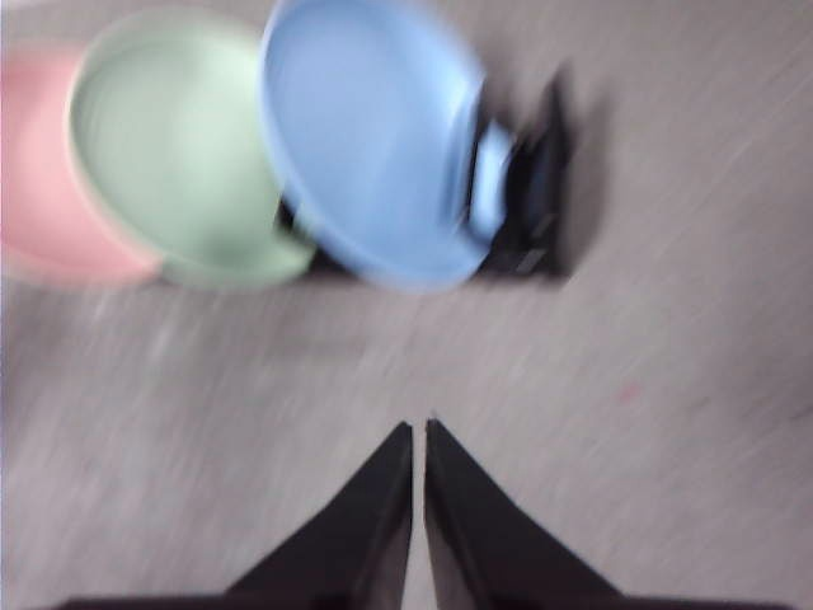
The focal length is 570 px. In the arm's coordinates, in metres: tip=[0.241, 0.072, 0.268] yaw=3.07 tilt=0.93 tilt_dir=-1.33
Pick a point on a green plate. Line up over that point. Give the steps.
Green plate: at (170, 158)
Where the gripper would land: (578, 550)
Offset right in the picture ≈ -0.235 m
Offset up in the picture ≈ 0.254 m
Picture right, in the arm's axes = (cos(yaw), sin(yaw)) = (cos(3.07), sin(3.07)) = (-0.997, 0.072)
Picture up, in the arm's axes = (-sin(yaw), cos(yaw)) = (-0.072, -0.997)
Move = offset right × picture right + offset up × picture up = -0.235 × (-0.997, 0.072) + 0.254 × (-0.072, -0.997) = (0.216, -0.270) m
Goal = tip + move = (0.241, 0.072) + (0.216, -0.270) = (0.457, -0.198) m
Distance to move = √(0.216² + (-0.270)²) = 0.346 m
Already lined up (within 0.02 m)? 0.346 ≥ 0.02, so no
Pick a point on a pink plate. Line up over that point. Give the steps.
Pink plate: at (57, 242)
Where the gripper would land: (578, 550)
Offset right in the picture ≈ -0.342 m
Offset up in the picture ≈ 0.215 m
Picture right, in the arm's axes = (cos(yaw), sin(yaw)) = (cos(3.07), sin(3.07)) = (-0.997, 0.072)
Picture up, in the arm's axes = (-sin(yaw), cos(yaw)) = (-0.072, -0.997)
Move = offset right × picture right + offset up × picture up = -0.342 × (-0.997, 0.072) + 0.215 × (-0.072, -0.997) = (0.325, -0.239) m
Goal = tip + move = (0.241, 0.072) + (0.325, -0.239) = (0.566, -0.167) m
Distance to move = √(0.325² + (-0.239)²) = 0.403 m
Already lined up (within 0.02 m)? 0.403 ≥ 0.02, so no
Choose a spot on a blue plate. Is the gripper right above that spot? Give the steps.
Blue plate: at (371, 89)
Where the gripper would land: (578, 550)
Offset right in the picture ≈ -0.084 m
Offset up in the picture ≈ 0.277 m
Picture right, in the arm's axes = (cos(yaw), sin(yaw)) = (cos(3.07), sin(3.07)) = (-0.997, 0.072)
Picture up, in the arm's axes = (-sin(yaw), cos(yaw)) = (-0.072, -0.997)
Move = offset right × picture right + offset up × picture up = -0.084 × (-0.997, 0.072) + 0.277 × (-0.072, -0.997) = (0.064, -0.282) m
Goal = tip + move = (0.241, 0.072) + (0.064, -0.282) = (0.305, -0.210) m
Distance to move = √(0.064² + (-0.282)²) = 0.289 m
Lined up (within 0.02 m)? 0.289 ≥ 0.02, so no
